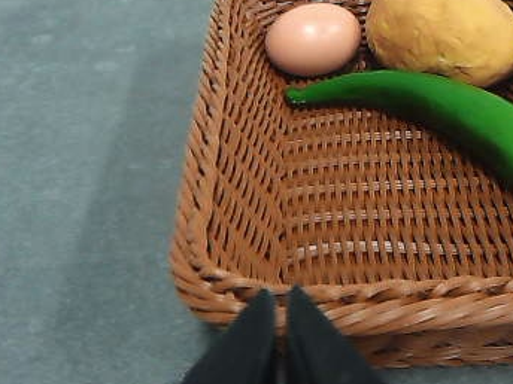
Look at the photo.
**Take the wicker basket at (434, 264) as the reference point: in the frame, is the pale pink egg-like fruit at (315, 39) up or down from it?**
up

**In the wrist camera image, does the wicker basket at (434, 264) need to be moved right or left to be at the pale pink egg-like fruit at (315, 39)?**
left

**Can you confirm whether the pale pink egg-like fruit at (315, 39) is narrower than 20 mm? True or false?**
false

